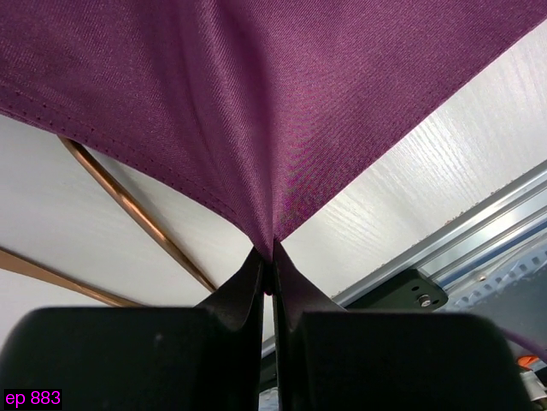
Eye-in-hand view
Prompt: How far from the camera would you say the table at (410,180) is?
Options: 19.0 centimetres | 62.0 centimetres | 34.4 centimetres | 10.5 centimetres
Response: 19.0 centimetres

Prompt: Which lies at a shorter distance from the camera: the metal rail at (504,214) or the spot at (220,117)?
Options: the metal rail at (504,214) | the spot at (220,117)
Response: the spot at (220,117)

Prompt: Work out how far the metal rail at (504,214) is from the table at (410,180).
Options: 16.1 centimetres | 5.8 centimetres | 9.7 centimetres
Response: 9.7 centimetres

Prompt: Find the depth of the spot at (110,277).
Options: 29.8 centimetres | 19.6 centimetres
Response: 19.6 centimetres

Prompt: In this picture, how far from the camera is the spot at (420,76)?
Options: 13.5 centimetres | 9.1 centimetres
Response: 13.5 centimetres

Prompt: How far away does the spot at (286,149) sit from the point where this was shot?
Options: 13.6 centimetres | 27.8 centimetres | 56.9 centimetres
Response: 13.6 centimetres

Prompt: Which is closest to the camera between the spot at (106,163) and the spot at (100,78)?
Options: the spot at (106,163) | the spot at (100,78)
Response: the spot at (100,78)

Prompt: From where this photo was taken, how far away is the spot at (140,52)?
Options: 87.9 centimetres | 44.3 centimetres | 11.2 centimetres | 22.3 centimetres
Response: 11.2 centimetres

